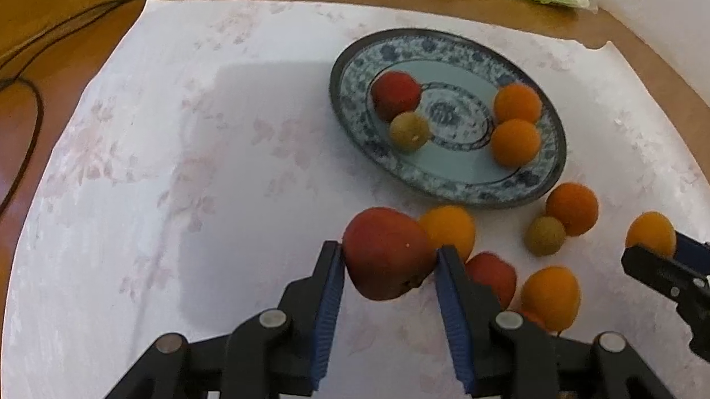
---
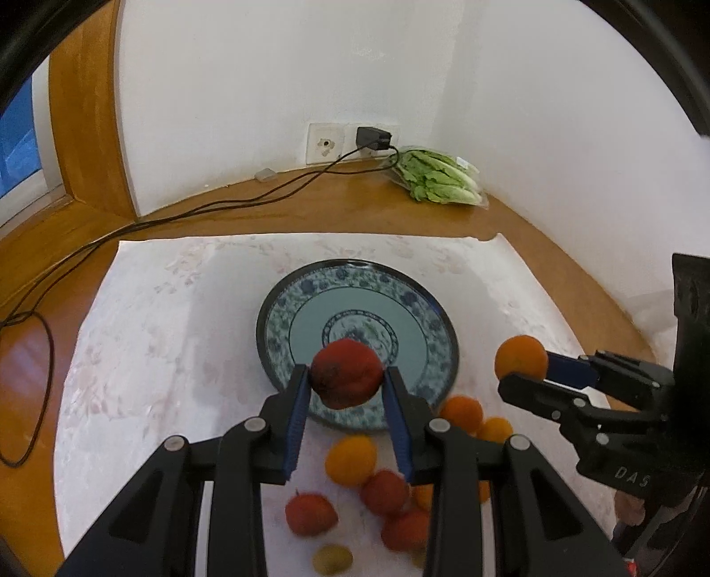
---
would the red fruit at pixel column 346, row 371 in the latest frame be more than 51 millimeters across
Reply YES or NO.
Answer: NO
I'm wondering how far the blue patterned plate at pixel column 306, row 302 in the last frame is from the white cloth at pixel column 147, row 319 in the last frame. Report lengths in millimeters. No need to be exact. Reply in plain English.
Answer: It's about 160 millimeters.
